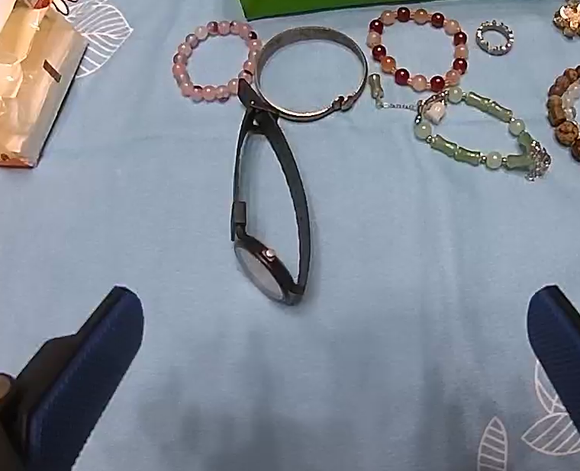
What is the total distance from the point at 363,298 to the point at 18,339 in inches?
7.28

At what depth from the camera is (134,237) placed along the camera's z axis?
230 millimetres

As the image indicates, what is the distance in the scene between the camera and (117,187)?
24.1 centimetres

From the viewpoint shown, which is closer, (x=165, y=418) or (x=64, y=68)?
(x=165, y=418)

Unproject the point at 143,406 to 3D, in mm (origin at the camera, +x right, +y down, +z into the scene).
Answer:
(-69, 82, 203)

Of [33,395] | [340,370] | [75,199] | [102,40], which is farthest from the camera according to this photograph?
[102,40]

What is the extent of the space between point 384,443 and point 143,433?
4.22 inches

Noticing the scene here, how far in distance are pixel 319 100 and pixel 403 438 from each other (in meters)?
0.169

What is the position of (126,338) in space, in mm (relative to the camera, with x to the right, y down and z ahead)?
(-39, 26, 106)

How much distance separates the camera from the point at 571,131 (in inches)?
7.77

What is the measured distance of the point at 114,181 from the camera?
24.2 cm

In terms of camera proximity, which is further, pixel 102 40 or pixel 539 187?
pixel 102 40

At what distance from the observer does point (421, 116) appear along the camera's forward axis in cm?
21.7

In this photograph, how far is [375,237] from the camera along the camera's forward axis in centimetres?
20.9

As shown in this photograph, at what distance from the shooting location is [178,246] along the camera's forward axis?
224 millimetres

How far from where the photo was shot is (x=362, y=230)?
0.211m

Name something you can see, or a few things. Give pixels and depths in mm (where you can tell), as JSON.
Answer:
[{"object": "small ring", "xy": [494, 36]}, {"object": "jade bracelet", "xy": [478, 129]}, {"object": "pink bead bracelet", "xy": [215, 61]}, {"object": "brooch", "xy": [571, 15], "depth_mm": 212}, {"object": "red bead bracelet", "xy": [417, 49]}, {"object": "metal bangle", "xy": [312, 84]}]

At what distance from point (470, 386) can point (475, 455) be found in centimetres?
3.1
